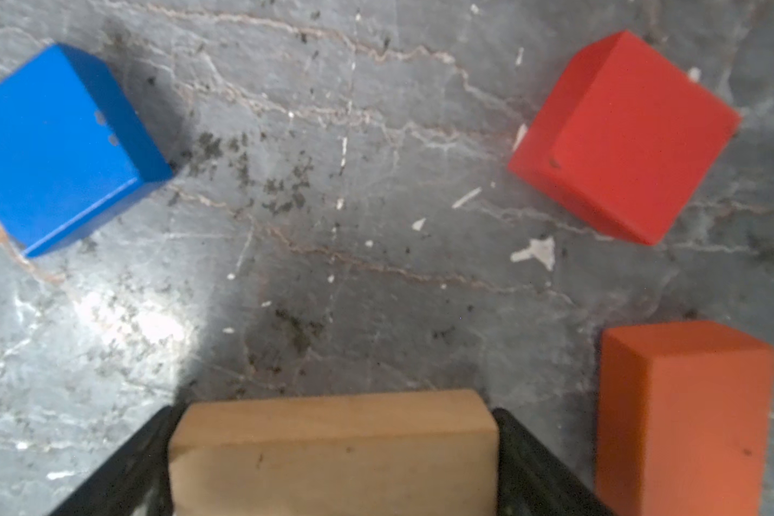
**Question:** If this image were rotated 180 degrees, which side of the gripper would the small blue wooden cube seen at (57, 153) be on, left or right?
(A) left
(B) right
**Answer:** B

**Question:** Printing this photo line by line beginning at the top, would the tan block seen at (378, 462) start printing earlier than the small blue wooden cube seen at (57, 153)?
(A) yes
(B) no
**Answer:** B

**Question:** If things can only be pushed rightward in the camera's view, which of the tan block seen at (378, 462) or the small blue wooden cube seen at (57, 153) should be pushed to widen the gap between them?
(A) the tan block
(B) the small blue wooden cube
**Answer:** A

